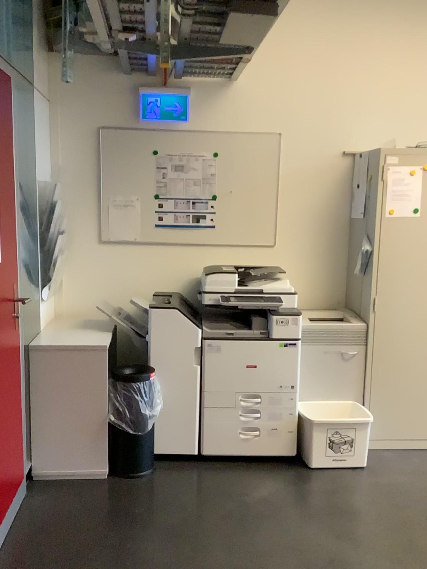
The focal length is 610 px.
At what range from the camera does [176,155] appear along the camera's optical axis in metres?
4.04

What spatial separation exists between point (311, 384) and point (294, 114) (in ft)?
5.83

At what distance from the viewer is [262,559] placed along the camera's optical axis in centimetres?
263

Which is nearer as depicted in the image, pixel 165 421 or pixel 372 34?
pixel 165 421

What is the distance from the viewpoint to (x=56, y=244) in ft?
12.5

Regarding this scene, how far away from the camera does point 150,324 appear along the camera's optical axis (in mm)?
3639

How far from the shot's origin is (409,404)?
3.89 metres

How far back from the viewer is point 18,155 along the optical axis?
304cm

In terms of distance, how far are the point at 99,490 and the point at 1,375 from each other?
0.95m

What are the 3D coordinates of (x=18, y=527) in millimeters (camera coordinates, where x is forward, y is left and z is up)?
(2811, 910, -1139)

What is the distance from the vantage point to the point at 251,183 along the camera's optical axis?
4.12 m

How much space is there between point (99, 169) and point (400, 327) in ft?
7.18

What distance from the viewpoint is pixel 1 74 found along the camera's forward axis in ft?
8.76

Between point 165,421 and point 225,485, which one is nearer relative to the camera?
point 225,485

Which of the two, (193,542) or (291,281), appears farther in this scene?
(291,281)

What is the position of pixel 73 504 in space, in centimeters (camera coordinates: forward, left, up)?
(306, 71, -112)

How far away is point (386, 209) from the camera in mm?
3679

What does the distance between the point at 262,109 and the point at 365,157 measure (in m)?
0.77

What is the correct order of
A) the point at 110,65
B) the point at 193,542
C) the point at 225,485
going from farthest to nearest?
1. the point at 110,65
2. the point at 225,485
3. the point at 193,542

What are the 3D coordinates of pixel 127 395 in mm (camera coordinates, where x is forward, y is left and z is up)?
(3338, 471, -615)

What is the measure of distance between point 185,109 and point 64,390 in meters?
1.96

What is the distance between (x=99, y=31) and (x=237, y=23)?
2.23 ft

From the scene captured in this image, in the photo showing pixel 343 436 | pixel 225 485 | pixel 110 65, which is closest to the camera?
pixel 225 485
